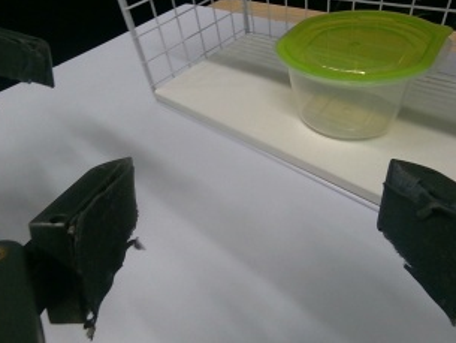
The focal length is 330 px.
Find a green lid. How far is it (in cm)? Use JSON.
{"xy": [352, 47], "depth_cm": 22.3}
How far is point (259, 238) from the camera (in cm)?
21.0
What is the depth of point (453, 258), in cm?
7.1
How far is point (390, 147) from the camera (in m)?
0.231
